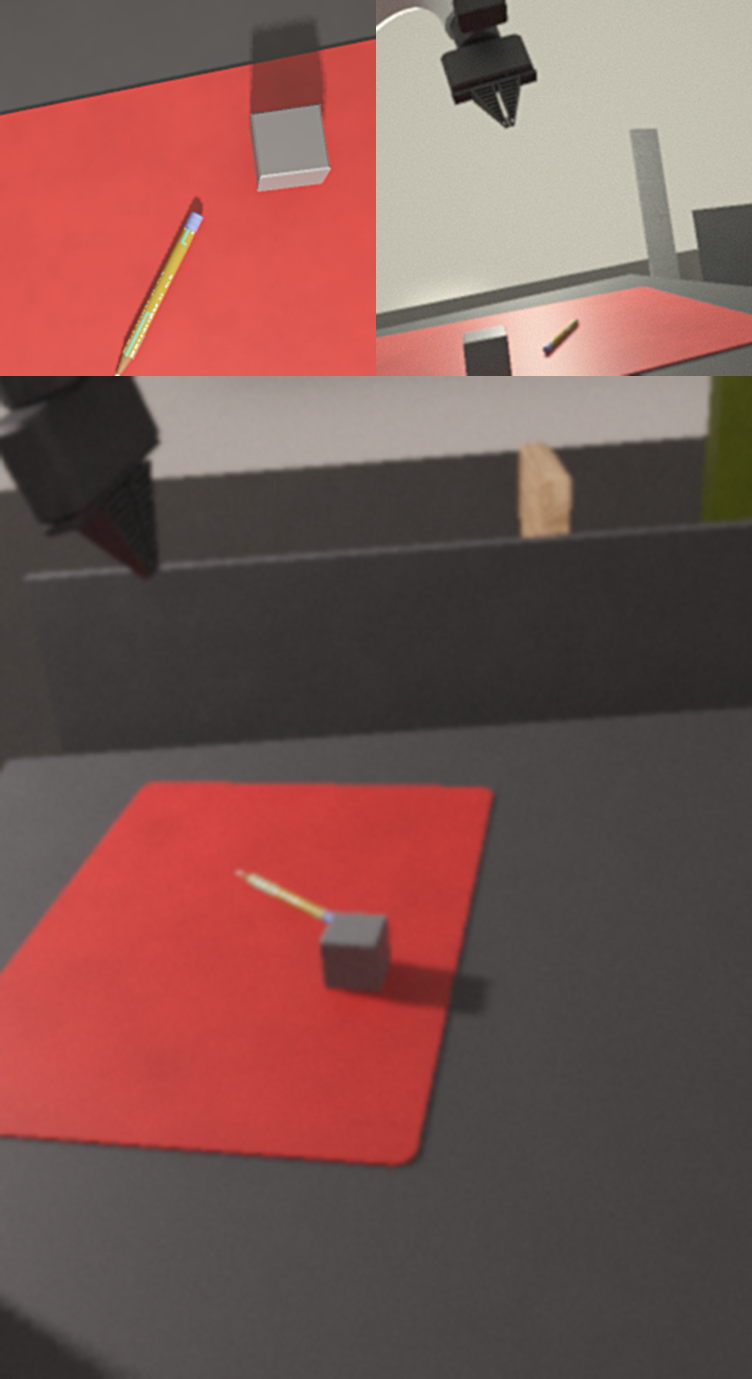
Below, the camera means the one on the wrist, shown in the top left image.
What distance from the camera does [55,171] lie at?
40.1 centimetres

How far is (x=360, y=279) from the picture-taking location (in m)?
0.373

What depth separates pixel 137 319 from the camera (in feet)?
1.236

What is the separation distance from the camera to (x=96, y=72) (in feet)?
1.364

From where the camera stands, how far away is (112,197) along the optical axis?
0.394 m

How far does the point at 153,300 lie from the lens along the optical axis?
371mm

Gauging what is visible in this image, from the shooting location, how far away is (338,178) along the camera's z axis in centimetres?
38.6

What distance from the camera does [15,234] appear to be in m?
0.394
